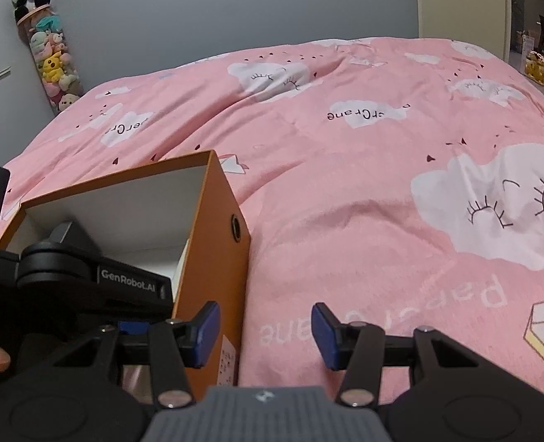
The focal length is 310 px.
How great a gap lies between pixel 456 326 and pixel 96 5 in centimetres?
238.5

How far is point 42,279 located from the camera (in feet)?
0.338

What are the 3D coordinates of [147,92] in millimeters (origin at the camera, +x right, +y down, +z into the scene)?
(-315, -330, 695)

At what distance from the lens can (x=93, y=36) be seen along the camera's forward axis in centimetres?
160.5

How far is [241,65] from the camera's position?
0.692 meters

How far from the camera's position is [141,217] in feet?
1.077

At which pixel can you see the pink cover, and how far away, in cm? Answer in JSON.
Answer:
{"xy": [355, 189], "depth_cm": 28.7}

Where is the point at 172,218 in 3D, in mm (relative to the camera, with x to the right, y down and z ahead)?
(-109, -3, 328)

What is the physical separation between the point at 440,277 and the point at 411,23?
2.127 m

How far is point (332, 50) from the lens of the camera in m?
0.891

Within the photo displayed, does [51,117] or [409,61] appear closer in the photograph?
[409,61]

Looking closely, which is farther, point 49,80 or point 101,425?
point 49,80

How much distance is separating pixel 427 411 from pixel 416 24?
2.265 meters

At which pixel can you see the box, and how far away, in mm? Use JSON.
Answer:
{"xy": [222, 247], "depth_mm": 243}

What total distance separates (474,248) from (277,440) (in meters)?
0.264

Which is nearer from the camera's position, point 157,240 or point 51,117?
point 157,240

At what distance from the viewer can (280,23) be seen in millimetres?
1671

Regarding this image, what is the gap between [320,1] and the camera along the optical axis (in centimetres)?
156.7

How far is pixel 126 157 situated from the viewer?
0.505 metres
